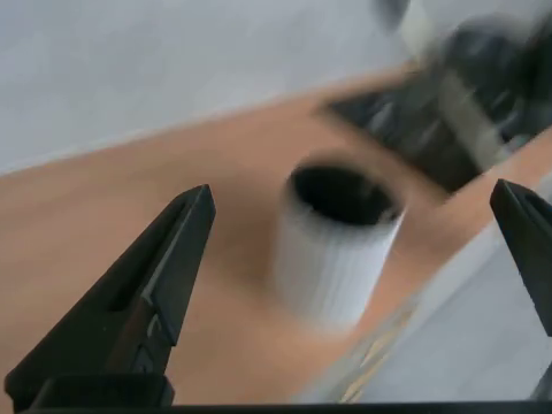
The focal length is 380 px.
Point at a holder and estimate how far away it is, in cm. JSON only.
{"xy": [330, 265], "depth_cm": 41.5}
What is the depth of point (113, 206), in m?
0.630
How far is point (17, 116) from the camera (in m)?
0.607
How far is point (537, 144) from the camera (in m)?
1.011
